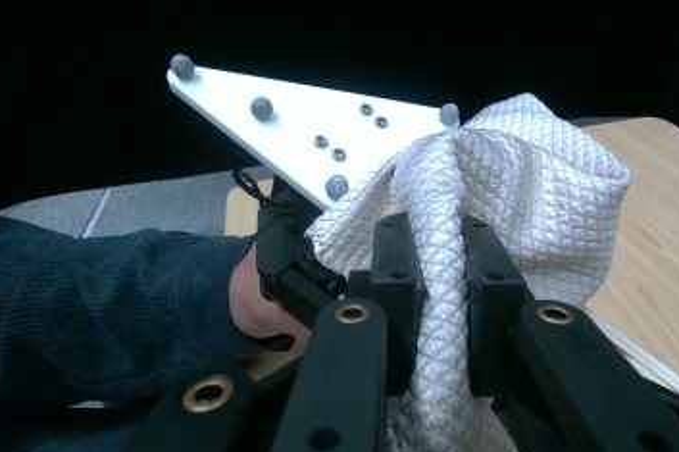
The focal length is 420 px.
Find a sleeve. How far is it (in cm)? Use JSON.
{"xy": [106, 320], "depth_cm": 24.2}
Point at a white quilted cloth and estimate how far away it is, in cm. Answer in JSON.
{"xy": [516, 170], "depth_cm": 12.8}
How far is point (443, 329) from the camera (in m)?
0.082
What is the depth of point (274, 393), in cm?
6.5
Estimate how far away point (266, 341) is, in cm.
23.7
